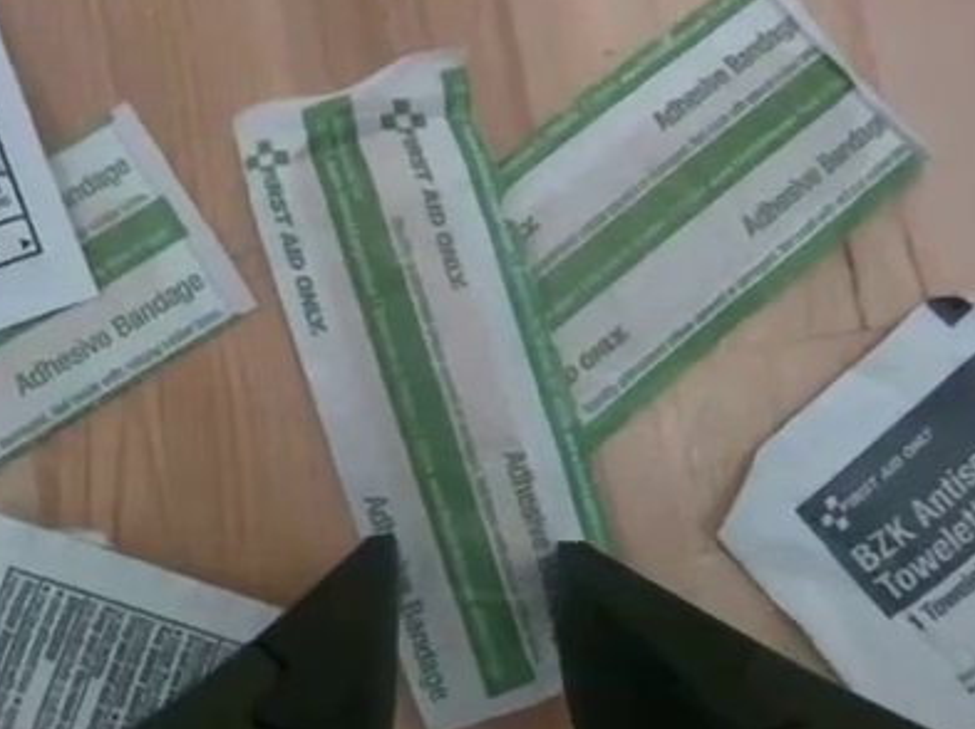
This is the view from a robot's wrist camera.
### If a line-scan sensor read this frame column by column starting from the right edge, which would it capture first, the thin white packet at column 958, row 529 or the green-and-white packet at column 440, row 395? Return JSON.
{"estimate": "the thin white packet"}

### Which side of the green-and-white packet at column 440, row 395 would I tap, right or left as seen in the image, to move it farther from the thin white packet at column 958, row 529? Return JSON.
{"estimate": "right"}

